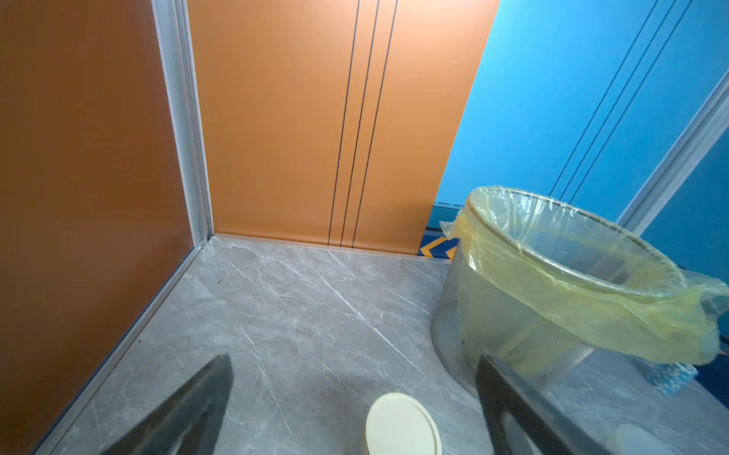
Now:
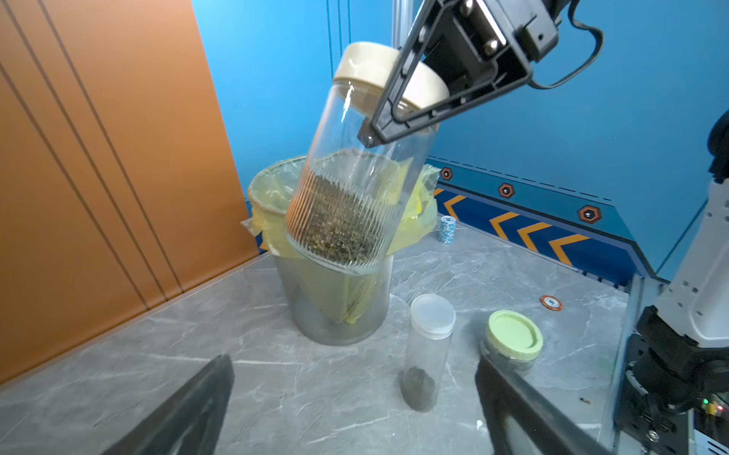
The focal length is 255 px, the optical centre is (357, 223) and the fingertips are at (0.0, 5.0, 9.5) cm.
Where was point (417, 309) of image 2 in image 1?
[626, 442]
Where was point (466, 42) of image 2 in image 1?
out of view
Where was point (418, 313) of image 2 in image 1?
[625, 446]
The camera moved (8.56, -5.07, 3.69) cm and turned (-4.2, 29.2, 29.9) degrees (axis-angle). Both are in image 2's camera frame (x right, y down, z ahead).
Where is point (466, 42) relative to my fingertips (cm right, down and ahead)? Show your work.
In image 1: out of view, so can't triangulate
Depth by eye: about 13.5 cm
Right of the camera: about 5.8 cm
Down from the camera: about -9.0 cm
From the fingertips = (right, down, depth) - fingertips = (5.8, -9.0, 13.5) - (0.0, 5.0, 9.5) = (5.8, -14.0, 4.0) cm
Is that point where the fingertips would close? no
